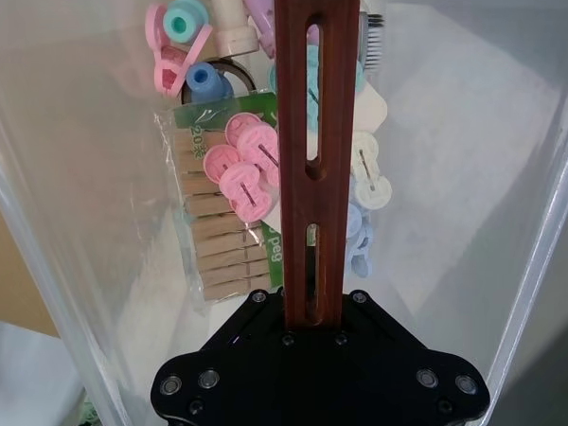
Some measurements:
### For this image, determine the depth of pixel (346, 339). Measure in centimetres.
12 centimetres

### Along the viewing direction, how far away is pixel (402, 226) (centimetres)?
39 centimetres

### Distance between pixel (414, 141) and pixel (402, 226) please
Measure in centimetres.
9 centimetres

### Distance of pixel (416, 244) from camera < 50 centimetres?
Yes

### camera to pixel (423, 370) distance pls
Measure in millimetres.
112 millimetres

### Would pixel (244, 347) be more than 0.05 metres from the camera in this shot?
Yes

